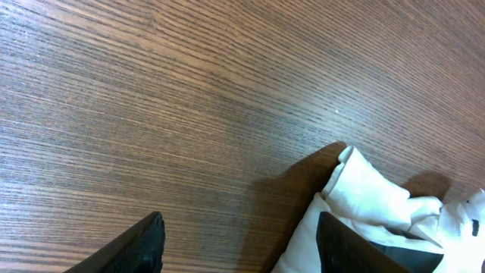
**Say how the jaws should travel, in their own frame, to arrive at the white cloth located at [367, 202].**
Right: 10.7 cm / down: 6.9 cm / forward: 9.2 cm

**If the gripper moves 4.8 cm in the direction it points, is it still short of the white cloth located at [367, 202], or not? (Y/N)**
Y

